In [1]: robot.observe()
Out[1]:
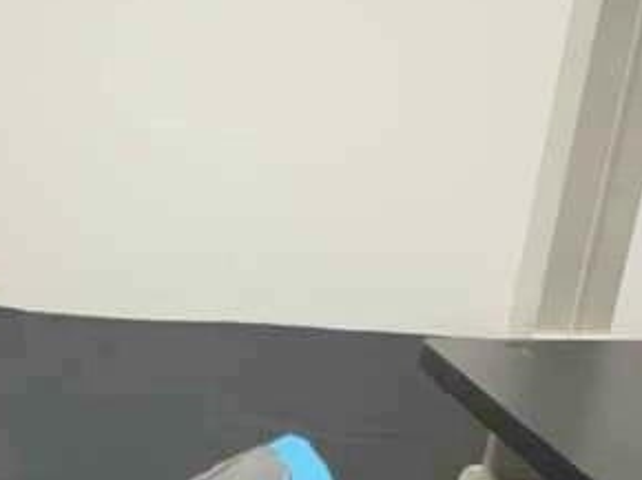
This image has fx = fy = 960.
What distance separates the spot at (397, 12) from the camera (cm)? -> 108.4 cm
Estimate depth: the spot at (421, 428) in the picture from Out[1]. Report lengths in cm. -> 85.8 cm
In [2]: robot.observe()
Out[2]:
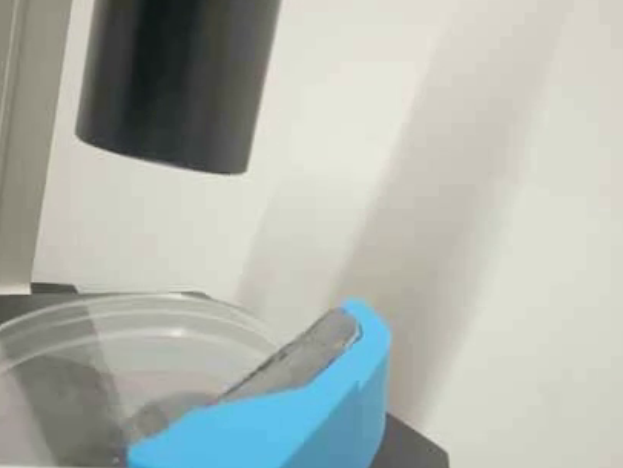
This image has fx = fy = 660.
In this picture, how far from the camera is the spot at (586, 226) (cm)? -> 31.5 cm
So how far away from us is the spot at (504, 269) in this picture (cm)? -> 34.1 cm
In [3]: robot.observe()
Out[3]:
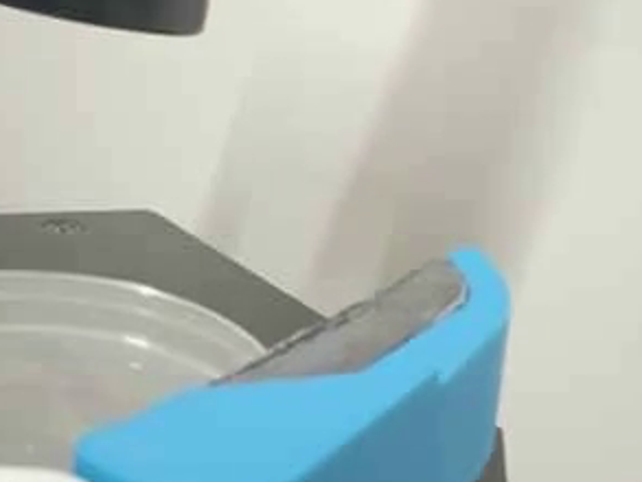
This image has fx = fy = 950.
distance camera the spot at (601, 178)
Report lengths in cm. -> 33.3 cm
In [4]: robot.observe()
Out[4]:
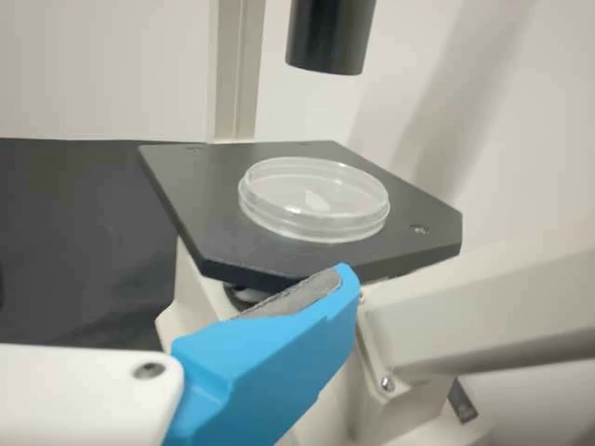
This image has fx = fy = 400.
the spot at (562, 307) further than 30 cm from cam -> no
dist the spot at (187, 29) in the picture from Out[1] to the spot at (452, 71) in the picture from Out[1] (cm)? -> 29.2 cm
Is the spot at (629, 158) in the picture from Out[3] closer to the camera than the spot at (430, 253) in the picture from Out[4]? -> no
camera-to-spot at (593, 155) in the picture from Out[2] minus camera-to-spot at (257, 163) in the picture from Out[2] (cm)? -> -14.3 cm
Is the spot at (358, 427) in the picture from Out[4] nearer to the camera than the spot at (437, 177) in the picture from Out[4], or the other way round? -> the spot at (358, 427) in the picture from Out[4]
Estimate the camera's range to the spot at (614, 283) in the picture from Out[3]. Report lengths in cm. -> 33.7 cm
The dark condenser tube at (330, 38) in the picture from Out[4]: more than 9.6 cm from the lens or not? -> yes
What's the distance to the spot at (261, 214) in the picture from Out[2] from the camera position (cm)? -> 45.3 cm
